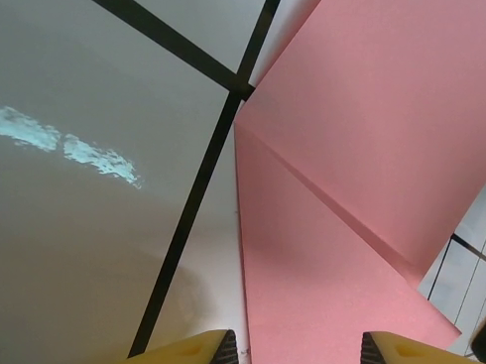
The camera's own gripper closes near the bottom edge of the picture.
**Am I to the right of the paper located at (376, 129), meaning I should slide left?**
Nope

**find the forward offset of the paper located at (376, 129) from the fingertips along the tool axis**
6.1 cm

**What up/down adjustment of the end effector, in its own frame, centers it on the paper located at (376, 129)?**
Up 3.7 cm

